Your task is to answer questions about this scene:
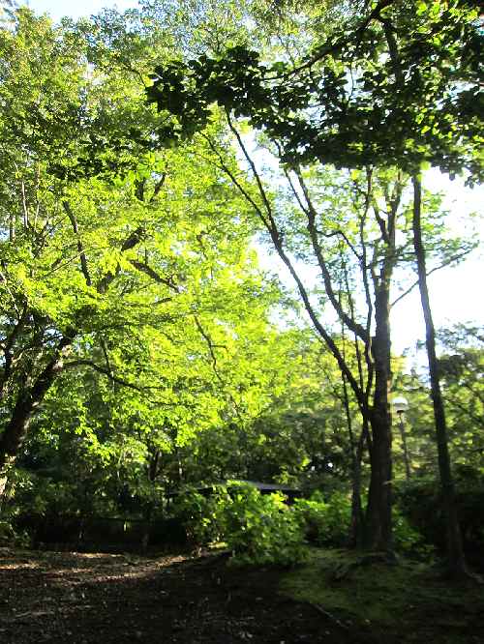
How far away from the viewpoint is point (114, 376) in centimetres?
1030

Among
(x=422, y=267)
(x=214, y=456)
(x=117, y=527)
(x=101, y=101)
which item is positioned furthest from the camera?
(x=214, y=456)

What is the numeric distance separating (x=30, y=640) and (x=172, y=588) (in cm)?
312

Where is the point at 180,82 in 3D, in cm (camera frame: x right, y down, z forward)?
(-54, -209, 395)

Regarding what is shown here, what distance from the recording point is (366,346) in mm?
8234

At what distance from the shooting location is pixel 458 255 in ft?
27.0

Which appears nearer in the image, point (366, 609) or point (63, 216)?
point (366, 609)

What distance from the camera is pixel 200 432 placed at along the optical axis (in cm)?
1446

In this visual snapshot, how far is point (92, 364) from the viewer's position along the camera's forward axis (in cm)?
1057

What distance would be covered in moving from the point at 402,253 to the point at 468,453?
13.4 feet

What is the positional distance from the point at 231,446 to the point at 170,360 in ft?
22.2

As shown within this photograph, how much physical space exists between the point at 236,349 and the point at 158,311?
216 cm

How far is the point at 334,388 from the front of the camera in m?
12.0

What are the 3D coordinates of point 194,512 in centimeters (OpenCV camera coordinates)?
(-124, 493, 1164)

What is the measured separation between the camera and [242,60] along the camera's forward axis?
3.89 meters

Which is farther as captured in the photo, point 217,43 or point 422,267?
point 217,43

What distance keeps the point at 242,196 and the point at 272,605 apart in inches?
303

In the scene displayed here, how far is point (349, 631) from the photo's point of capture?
13.1 ft

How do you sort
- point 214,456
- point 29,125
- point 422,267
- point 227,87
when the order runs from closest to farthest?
point 227,87 < point 422,267 < point 29,125 < point 214,456

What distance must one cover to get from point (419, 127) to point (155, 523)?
14454mm

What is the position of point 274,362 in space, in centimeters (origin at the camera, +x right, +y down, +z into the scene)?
(76, 94, 1062)

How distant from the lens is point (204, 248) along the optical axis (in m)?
10.2

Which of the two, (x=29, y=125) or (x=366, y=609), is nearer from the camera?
(x=366, y=609)
